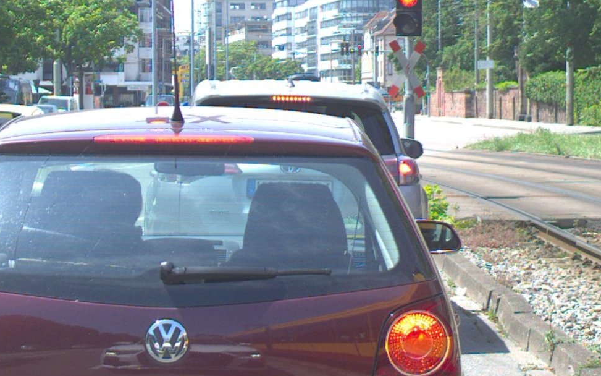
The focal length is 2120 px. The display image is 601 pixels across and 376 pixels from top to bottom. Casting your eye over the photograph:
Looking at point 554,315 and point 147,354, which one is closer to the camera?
point 147,354

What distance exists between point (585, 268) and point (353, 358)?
47.2 ft

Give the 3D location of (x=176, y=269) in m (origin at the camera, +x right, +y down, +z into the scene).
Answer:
(-0.31, 0.21, 5.39)

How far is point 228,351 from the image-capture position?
522 cm

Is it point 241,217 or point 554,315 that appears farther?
point 554,315

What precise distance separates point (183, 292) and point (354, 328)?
0.43 metres

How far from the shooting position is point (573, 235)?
22503 millimetres

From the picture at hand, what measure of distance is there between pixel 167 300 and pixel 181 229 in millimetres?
177

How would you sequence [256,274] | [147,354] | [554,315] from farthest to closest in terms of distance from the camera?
[554,315] > [256,274] > [147,354]

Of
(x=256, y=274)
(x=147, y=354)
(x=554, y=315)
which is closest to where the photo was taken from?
(x=147, y=354)

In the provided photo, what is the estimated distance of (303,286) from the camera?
6485 mm

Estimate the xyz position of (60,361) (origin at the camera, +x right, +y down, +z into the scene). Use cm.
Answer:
(-59, 42, 522)

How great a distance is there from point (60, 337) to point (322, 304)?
2.13 ft

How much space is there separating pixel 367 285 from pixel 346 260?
0.69m

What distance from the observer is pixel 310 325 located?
5.21 metres

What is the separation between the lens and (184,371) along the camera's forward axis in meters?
5.17

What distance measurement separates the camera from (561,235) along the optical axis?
23379mm

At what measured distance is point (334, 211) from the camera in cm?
651

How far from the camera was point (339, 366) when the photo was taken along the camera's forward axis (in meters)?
5.22

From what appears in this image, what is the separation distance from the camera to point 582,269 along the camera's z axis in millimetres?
19380

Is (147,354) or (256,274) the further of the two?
(256,274)

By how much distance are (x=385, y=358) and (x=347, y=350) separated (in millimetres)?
97

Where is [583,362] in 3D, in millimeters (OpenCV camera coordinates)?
(1572, 959, 11820)
